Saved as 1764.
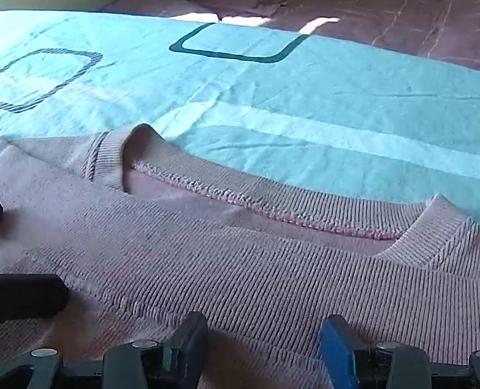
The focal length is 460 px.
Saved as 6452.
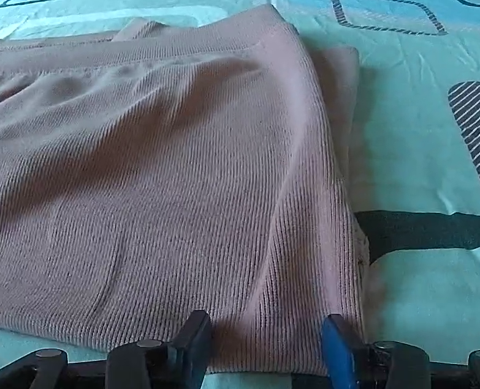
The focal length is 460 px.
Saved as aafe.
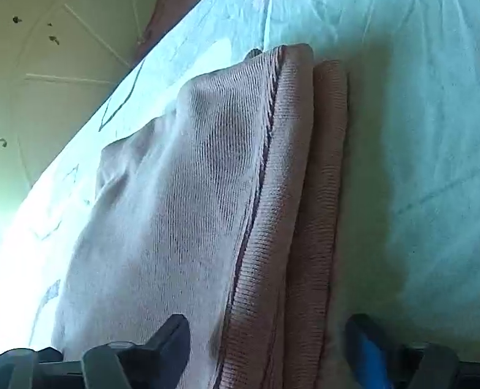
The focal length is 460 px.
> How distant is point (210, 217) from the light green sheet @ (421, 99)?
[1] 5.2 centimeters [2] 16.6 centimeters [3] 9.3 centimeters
[3] 9.3 centimeters
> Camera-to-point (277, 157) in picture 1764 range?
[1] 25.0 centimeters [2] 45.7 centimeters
[1] 25.0 centimeters
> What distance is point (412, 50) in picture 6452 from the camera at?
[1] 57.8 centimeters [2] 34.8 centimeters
[2] 34.8 centimeters
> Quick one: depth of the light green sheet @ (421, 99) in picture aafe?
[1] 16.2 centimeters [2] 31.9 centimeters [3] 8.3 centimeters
[1] 16.2 centimeters
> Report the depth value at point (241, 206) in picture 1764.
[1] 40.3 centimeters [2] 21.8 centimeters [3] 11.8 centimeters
[2] 21.8 centimeters
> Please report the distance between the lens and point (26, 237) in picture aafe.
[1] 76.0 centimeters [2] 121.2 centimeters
[1] 76.0 centimeters
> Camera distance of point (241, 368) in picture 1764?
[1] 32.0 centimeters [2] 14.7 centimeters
[2] 14.7 centimeters
